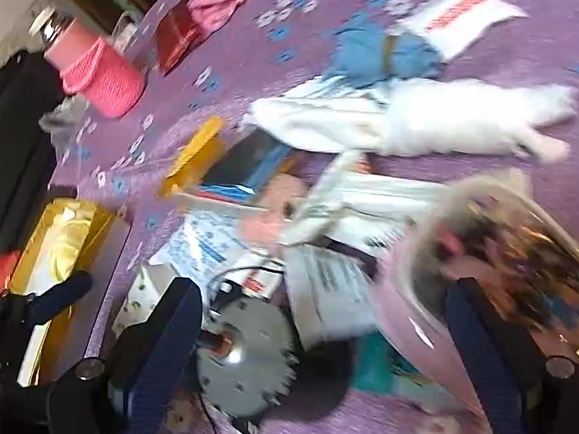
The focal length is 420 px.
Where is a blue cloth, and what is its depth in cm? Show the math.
Position in the image: (361, 58)
Endpoints: (335, 48), (438, 68)
Size in the image = sqrt((438 - 335)^2 + (68 - 48)^2) = 105 px
Real size ≈ 7.1 cm
Depth = focal length * real size / size in the image = 420 * 7.1 / 105 = 28.4 cm
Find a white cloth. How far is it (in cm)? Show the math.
Position in the image: (425, 116)
Endpoints: (410, 155), (414, 78)
Size in the image = sqrt((414 - 410)^2 + (155 - 78)^2) = 77 px
Real size ≈ 4.2 cm
Depth = focal length * real size / size in the image = 420 * 4.2 / 77 = 22.9 cm
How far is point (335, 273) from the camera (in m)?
0.169
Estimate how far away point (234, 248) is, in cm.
24.3
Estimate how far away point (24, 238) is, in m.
1.049
